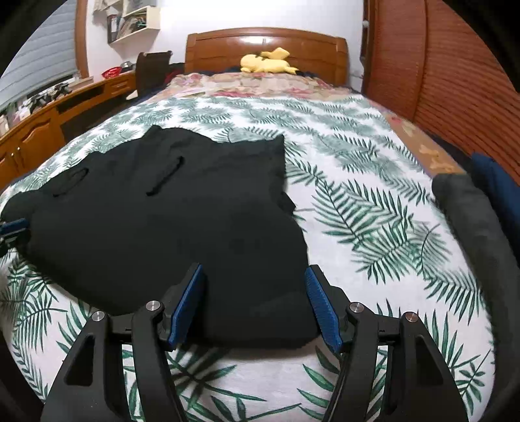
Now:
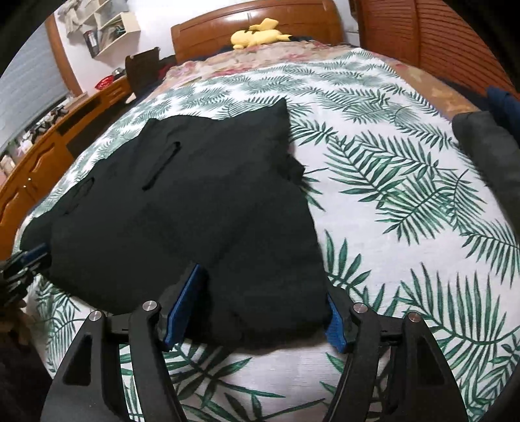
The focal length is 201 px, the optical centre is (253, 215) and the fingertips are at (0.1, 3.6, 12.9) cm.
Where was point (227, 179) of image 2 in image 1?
[231, 203]
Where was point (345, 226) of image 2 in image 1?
[325, 261]
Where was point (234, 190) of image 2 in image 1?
[237, 213]
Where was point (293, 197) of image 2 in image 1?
[290, 227]
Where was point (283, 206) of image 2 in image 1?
[282, 233]
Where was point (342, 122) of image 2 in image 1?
[332, 168]
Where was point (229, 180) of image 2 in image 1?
[233, 204]
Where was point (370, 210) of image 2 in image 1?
[347, 251]
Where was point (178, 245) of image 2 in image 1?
[179, 251]
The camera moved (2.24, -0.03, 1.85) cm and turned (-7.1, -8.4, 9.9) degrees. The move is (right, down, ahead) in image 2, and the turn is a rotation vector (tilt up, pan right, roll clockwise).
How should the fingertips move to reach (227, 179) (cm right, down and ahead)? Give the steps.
In image 1: (231, 203)
Lens distortion: small
Without the rotation = (231, 203) rotated by (7.1, 8.4, -9.9) degrees = (256, 179)
Disparity in x = 256 − 227 = 29 px
Pixels from centre = 256 − 253 = 3 px
Depth = (focal length × move right − pixels from centre × move ahead) ÷ disparity = (201 × 2.24 − 3 × 1.85) ÷ 29 = (450.24 − 5.55) ÷ 29 = 444.69 ÷ 29 = 15.3 cm
Right of the camera = (x − centre x) × depth ÷ focal length = (227 − 253) × 15.3 ÷ 201 = -2.0 cm
Down from the camera = (y − centre y) × depth ÷ focal length = (179 − 215) × 15.3 ÷ 201 = -2.7 cm
Offset = (right, down, depth) − fingertips = (-2.0, -2.7, 15.3) − (0.1, 3.6, 12.9) = (-2.1, -6.3, 2.4) cm
Between the fingers? no
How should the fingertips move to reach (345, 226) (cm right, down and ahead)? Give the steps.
In image 1: (325, 261)
Lens distortion: too large to triangulate
Depth ≈ 15.1 cm
Right of the camera ≈ 7.5 cm
Down from the camera ≈ 0.8 cm
Offset = (right, down, depth) − fingertips = (7.5, 0.8, 15.1) − (0.1, 3.6, 12.9) = (7.4, -2.8, 2.2) cm
Between the fingers? no
